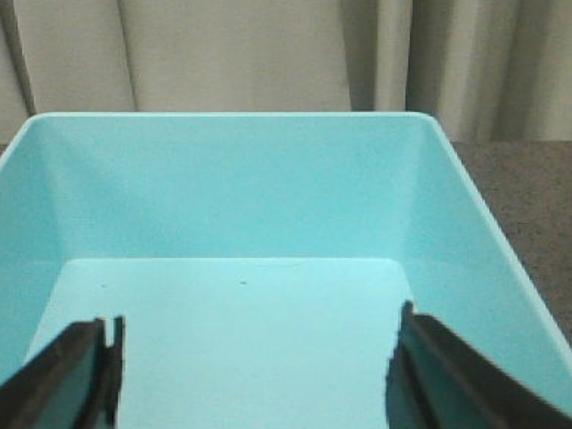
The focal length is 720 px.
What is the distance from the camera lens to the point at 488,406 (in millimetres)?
87

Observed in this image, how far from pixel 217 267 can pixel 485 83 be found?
0.330 m

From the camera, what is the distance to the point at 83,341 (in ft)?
0.344

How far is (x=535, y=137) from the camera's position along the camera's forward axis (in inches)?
26.81

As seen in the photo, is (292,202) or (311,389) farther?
(292,202)

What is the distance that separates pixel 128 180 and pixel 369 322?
0.169 m

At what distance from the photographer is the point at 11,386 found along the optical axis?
0.296 feet

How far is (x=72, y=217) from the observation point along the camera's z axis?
0.454 meters

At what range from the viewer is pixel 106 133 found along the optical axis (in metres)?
0.430

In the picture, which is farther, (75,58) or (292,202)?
(75,58)

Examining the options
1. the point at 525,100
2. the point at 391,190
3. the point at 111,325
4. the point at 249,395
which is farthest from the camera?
the point at 525,100

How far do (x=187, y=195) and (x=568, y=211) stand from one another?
28.7 cm

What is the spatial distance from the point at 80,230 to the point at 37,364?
376 millimetres

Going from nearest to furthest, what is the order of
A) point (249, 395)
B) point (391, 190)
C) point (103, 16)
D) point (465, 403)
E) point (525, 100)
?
point (465, 403)
point (249, 395)
point (391, 190)
point (103, 16)
point (525, 100)

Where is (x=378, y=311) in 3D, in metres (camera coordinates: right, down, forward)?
(0.054, 0.057, 0.432)

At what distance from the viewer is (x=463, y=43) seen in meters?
0.616

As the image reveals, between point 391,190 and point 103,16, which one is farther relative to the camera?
point 103,16

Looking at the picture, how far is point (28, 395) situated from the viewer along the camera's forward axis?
0.290ft

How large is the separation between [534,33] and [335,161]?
30.1 centimetres

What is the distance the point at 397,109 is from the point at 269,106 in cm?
11.2

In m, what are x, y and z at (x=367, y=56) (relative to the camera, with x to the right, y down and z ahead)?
(0.070, -0.135, 0.618)

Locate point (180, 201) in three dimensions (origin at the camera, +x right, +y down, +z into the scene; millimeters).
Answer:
(-67, -8, 453)

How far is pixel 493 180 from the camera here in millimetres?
591
